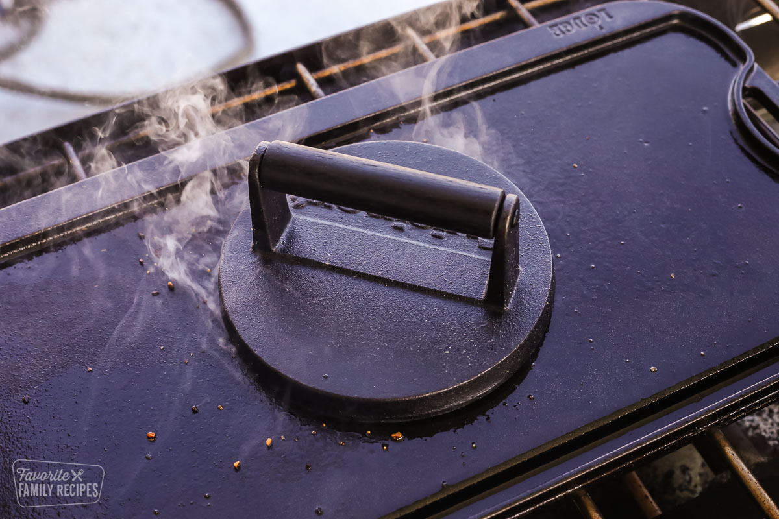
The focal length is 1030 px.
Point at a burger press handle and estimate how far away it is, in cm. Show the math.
Position in the image: (386, 202)
Opposite edges: (248, 168), (517, 234)
Span in pixels = sqrt((517 - 248)^2 + (234 - 168)^2) = 277 px
Actual span: about 12.9 cm
Distance = focal length * actual span / span in pixels = 1030 * 12.9 / 277 = 48.0 cm
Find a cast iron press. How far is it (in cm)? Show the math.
Position in the image: (385, 278)
Opposite edges: (222, 255), (549, 301)
Span in pixels = sqrt((549 - 222)^2 + (301 - 255)^2) = 330 px
Actual span: about 16.1 cm
Distance = focal length * actual span / span in pixels = 1030 * 16.1 / 330 = 50.3 cm
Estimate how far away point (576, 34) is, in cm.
64.5
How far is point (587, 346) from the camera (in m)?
0.511
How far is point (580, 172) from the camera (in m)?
0.580
